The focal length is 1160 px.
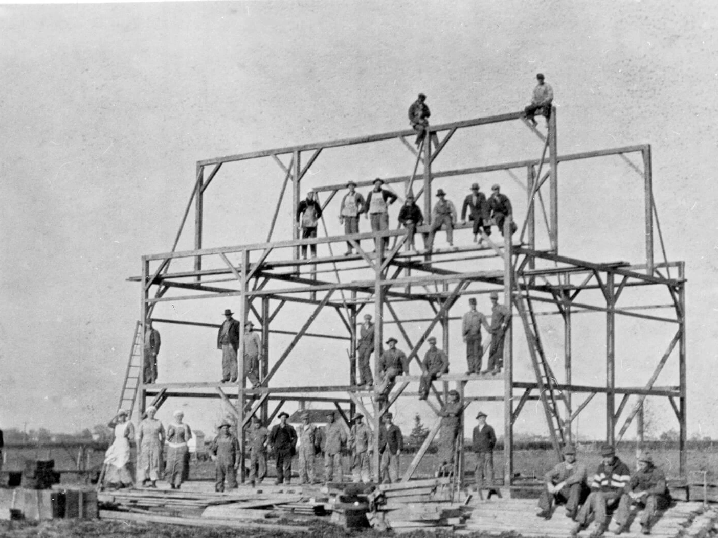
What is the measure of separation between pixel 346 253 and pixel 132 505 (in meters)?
7.39

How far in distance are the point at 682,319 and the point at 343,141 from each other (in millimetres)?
9479

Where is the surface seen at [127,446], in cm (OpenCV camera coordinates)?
(-467, 358, 2355)

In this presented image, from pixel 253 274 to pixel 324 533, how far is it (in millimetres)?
10180

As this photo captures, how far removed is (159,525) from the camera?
17843mm

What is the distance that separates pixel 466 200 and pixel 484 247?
1.87 m

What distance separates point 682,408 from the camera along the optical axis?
28.3m

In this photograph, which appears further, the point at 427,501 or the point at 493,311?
the point at 493,311

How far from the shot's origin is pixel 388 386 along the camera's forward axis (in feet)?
76.2

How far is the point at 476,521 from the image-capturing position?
58.6 ft

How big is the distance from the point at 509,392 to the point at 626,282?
23.0ft

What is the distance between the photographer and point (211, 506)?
785 inches

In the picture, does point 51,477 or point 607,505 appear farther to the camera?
point 51,477

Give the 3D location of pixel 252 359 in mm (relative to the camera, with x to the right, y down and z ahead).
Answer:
(-2414, 2060, 26507)

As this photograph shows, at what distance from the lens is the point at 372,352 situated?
2734cm

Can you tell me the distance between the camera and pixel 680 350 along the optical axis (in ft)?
92.7

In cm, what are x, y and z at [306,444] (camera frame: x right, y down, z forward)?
(-120, 403, 2672)

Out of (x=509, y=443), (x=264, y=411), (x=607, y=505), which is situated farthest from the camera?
(x=264, y=411)

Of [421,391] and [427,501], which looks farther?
[421,391]

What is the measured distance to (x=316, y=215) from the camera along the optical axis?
26.8m

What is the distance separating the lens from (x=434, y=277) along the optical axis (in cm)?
2250

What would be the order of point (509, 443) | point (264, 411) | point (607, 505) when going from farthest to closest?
point (264, 411), point (509, 443), point (607, 505)

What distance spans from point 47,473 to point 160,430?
9.45 feet
